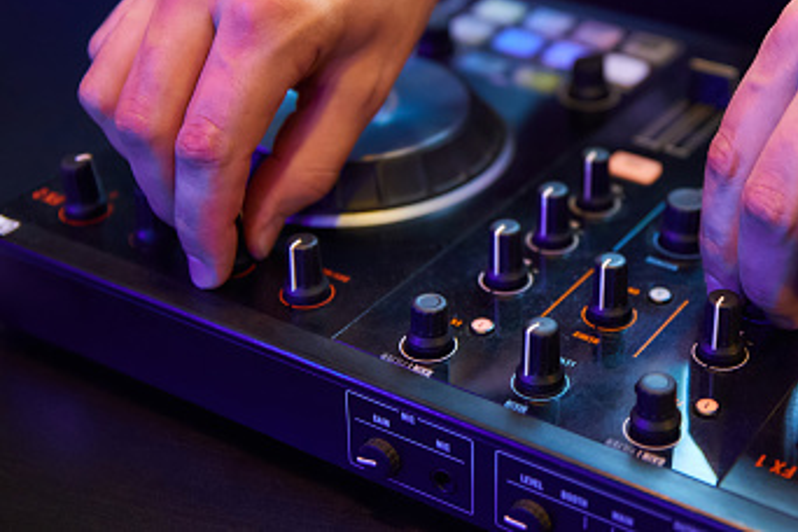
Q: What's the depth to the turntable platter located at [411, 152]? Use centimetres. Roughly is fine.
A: 55 cm
